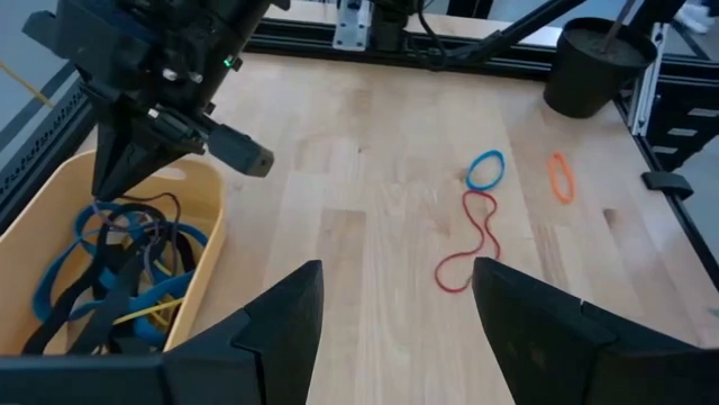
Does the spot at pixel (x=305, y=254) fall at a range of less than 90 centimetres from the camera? Yes.
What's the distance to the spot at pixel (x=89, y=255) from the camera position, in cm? Roughly 33.4 centimetres from the viewpoint.
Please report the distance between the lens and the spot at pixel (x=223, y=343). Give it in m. The depth is 0.060 metres.
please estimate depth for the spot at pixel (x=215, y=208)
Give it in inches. Its depth is about 14.2 inches.
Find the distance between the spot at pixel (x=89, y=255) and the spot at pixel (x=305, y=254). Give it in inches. My estimate is 7.8 inches.
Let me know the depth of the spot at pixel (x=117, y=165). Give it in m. The spot at pixel (x=117, y=165) sits about 0.269 metres away.
